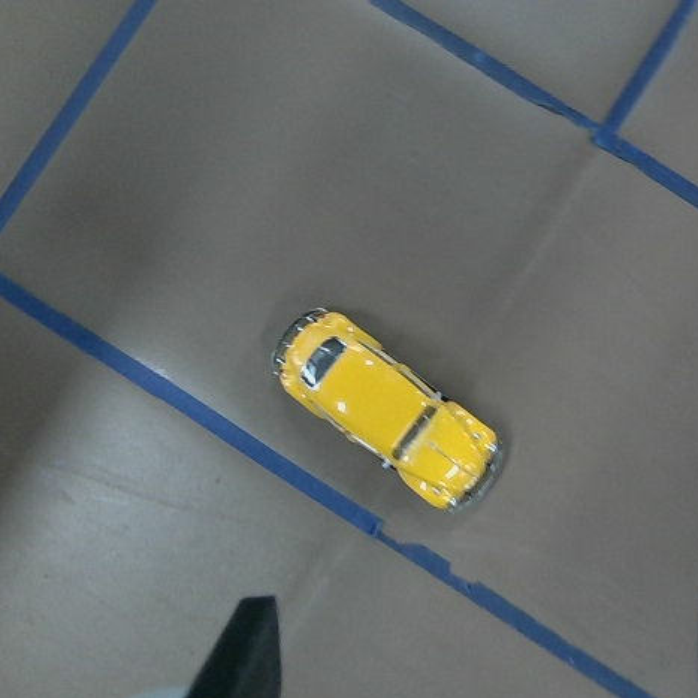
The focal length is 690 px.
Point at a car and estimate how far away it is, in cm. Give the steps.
Pixel: (332, 366)
Edge pixels: (361, 443), (414, 373)
Span in the image = √((414 − 361)² + (443 − 373)²) = 88 px
Physical span ≈ 4.2 cm
Distance from the camera = focal length × physical span ÷ span in the image = 690 × 4.2 ÷ 88 = 32.9 cm
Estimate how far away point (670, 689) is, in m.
0.36
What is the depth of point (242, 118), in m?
0.37
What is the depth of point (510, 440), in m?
0.36
